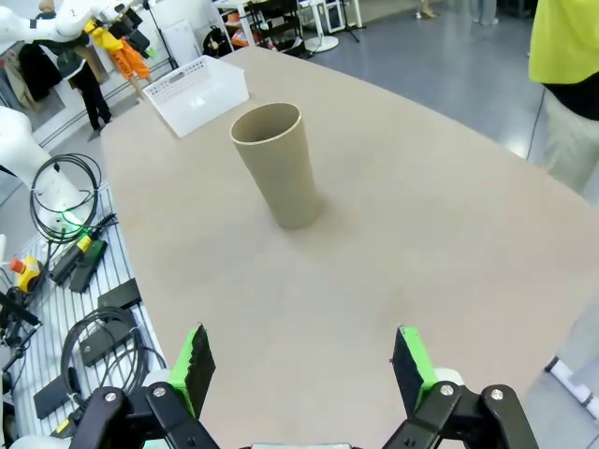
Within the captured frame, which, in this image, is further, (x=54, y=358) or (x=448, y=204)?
(x=54, y=358)

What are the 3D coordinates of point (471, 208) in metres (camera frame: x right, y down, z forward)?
(0.232, -0.039, 0.425)

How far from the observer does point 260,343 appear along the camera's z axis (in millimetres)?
376

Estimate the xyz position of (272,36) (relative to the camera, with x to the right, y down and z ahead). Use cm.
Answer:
(-26.0, -182.4, 272.0)

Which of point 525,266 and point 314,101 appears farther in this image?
point 314,101

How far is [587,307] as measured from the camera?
0.972ft

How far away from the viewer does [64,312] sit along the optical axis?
67.0cm

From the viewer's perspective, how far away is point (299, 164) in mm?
387

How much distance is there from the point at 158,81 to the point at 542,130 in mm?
2103

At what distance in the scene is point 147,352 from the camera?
22.10 inches

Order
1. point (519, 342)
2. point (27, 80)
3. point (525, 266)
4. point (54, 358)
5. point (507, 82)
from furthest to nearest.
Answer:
point (27, 80) → point (507, 82) → point (54, 358) → point (525, 266) → point (519, 342)

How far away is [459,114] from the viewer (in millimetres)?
1933

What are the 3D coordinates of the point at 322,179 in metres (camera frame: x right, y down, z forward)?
(0.033, -0.089, 0.522)

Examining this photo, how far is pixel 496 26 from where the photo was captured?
2.805 meters

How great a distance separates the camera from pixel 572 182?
2.309ft

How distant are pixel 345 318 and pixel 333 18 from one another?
11.942 feet

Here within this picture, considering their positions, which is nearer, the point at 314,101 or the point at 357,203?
the point at 357,203

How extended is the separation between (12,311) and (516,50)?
3731 mm

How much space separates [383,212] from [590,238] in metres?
0.306

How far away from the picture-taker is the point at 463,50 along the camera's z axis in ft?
8.153

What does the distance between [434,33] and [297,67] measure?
2911 mm

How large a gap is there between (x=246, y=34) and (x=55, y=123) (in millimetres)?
2577

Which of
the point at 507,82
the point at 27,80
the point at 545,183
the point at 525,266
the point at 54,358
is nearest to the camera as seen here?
the point at 525,266
